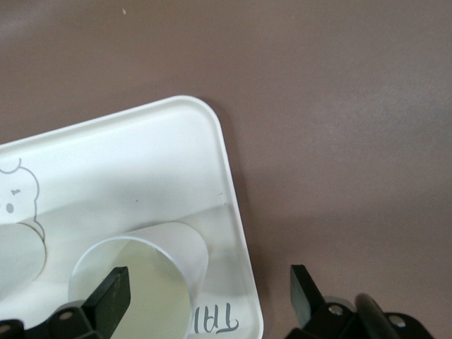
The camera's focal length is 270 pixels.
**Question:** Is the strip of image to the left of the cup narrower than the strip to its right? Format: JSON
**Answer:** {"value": "yes"}

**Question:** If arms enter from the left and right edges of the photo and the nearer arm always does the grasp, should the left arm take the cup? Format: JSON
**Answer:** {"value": "yes"}

